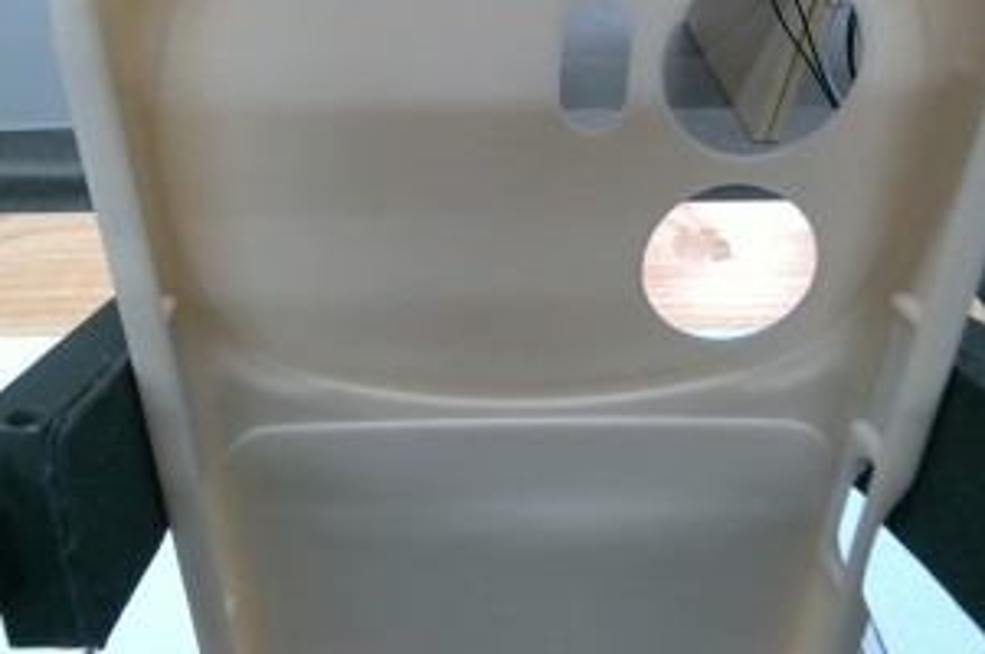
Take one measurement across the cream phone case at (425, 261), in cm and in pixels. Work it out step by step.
Actual size ≈ 8.0 cm
Edge pixels: (109, 261), (983, 261)
Apparent size = 983 - 109 = 874 px
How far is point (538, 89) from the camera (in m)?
0.07
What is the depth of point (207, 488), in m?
0.08
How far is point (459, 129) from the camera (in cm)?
6.6
